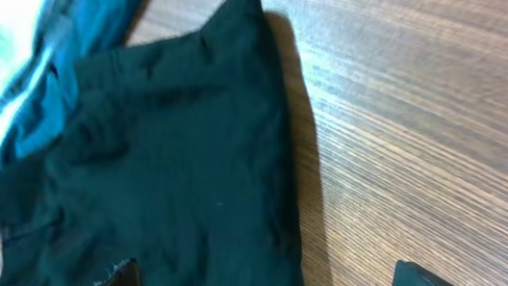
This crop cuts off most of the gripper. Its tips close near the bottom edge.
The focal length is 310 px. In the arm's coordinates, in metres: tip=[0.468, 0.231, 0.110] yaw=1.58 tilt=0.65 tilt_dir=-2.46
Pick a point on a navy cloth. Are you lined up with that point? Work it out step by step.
Navy cloth: pixel (86, 21)
Going straight down, the gripper lands at: (352, 226)
Gap right in the image ≈ -0.258 m
Gap up in the image ≈ 0.186 m
Image right, in the arm's axes = (cos(yaw), sin(yaw)) = (cos(1.58), sin(1.58)) = (-0.009, 1.000)
Image up, in the arm's axes = (-sin(yaw), cos(yaw)) = (-1.000, -0.009)
Move = gap right × image right + gap up × image up = -0.258 × (-0.009, 1.000) + 0.186 × (-1.000, -0.009) = (-0.184, -0.260) m
Target = tip + move = (0.468, 0.231) + (-0.184, -0.260) = (0.284, -0.029) m
Distance to move = √((-0.184)² + (-0.260)²) = 0.319 m
Lined up (within 0.02 m)? 0.319 ≥ 0.02, so no
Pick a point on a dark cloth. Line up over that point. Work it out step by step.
Dark cloth: pixel (158, 187)
Going straight down, the gripper lands at: (352, 226)
Gap right in the image ≈ -0.140 m
Gap up in the image ≈ 0.023 m
Image right, in the arm's axes = (cos(yaw), sin(yaw)) = (cos(1.58), sin(1.58)) = (-0.009, 1.000)
Image up, in the arm's axes = (-sin(yaw), cos(yaw)) = (-1.000, -0.009)
Move = gap right × image right + gap up × image up = -0.140 × (-0.009, 1.000) + 0.023 × (-1.000, -0.009) = (-0.022, -0.140) m
Target = tip + move = (0.468, 0.231) + (-0.022, -0.140) = (0.446, 0.091) m
Distance to move = √((-0.022)² + (-0.140)²) = 0.142 m
Lined up already (within 0.02 m)? 0.142 ≥ 0.02, so no
